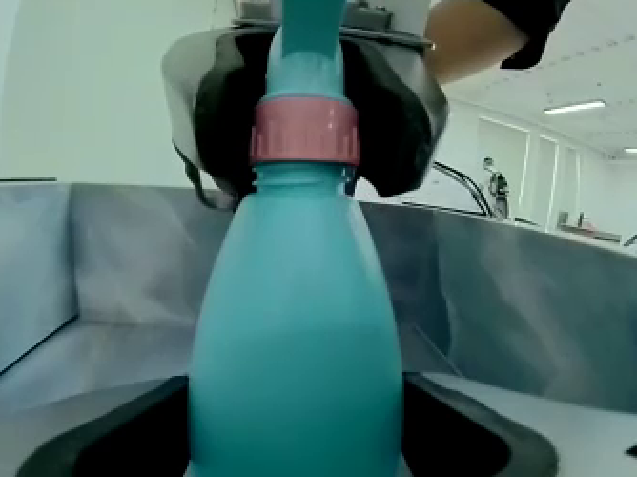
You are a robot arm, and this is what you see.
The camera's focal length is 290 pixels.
[request] Need the pink collar at (306, 132)'s length.
A) 4.6 cm B) 2.6 cm
[reply] B
[request] distance from camera to the teal spray bottle at (294, 380)?
A) 6.1 cm B) 3.6 cm
[reply] A
[request] Say the depth of the pink collar at (306, 132).
A) 3.6 cm B) 6.6 cm C) 12.2 cm
[reply] B
